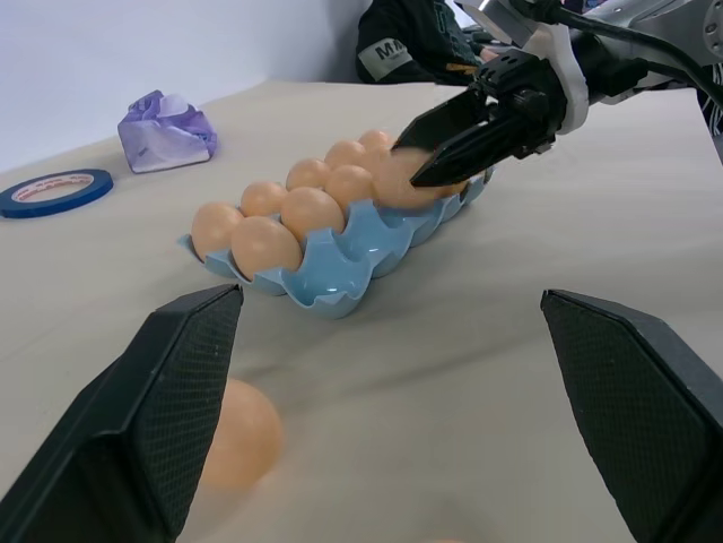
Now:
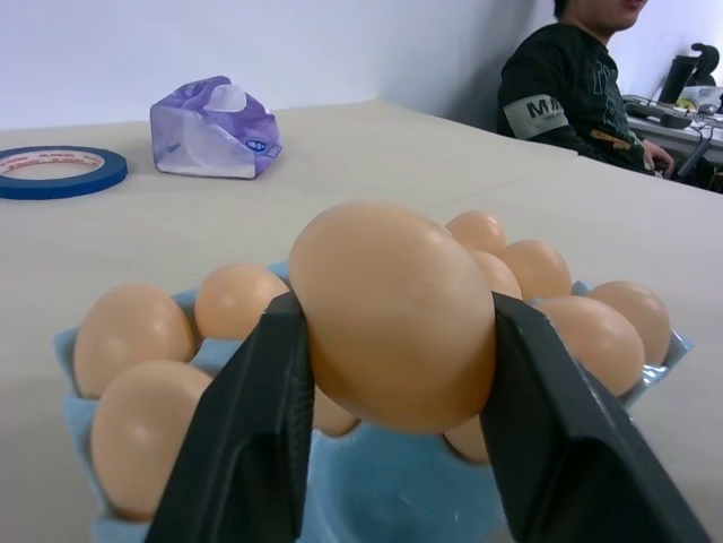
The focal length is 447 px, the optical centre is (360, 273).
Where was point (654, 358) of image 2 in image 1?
[486, 169]
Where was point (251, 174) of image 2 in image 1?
[206, 157]
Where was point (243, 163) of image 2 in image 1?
[198, 150]
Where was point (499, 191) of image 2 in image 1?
[387, 124]
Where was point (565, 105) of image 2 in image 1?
[418, 48]
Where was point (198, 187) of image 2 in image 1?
[173, 175]
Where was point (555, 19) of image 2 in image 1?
out of view
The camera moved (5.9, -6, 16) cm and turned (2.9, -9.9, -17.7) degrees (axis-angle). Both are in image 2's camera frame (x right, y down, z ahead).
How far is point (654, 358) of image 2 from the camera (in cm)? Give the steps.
In image 1: (486, 169)
Lens distortion: small
With the camera's turn undone = (486, 169) rotated by (-2.9, 9.9, 17.7) degrees = (597, 244)
Disparity in y = 244 - 358 = -114 px
Pixels from centre = 244 - 273 = -29 px
Depth = (focal length * move down - pixels from centre * move ahead) / disparity = (447 * (-6) - (-29) * 16) / (-114) = (-2682 - (-464)) / (-114) = -2218 / (-114) = 19.5 cm
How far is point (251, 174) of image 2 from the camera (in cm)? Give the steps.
In image 1: (206, 157)
Lens distortion: small
With the camera's turn undone = (206, 157) rotated by (-2.9, 9.9, 17.7) degrees = (325, 157)
Disparity in x = 325 - 251 = 74 px
Pixels from centre = 325 - 360 = -35 px
Depth = (focal length * move right - pixels from centre * move ahead) / disparity = (447 * 5.9 - (-35) * 16) / 74 = (2637.3 - (-560)) / 74 = 3197.3 / 74 = 43.2 cm
